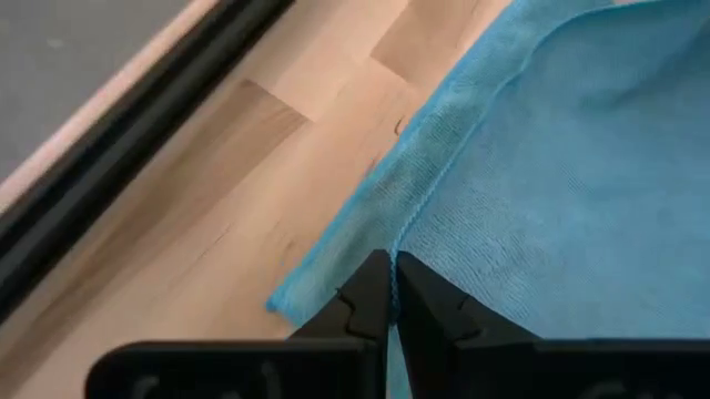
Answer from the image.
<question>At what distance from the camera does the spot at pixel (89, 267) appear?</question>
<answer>Approximately 158 mm</answer>
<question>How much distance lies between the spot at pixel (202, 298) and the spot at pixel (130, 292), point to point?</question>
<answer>Approximately 31 mm</answer>
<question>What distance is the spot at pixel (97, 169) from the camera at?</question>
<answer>Approximately 151 mm</answer>
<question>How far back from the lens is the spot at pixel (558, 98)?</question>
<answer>Approximately 214 mm</answer>
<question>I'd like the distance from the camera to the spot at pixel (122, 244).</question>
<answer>Approximately 162 mm</answer>
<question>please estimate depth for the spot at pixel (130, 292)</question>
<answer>Approximately 159 mm</answer>
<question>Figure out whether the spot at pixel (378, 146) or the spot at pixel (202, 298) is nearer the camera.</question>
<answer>The spot at pixel (202, 298)</answer>
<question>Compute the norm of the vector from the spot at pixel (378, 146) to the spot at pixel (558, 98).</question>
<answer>Approximately 115 mm</answer>
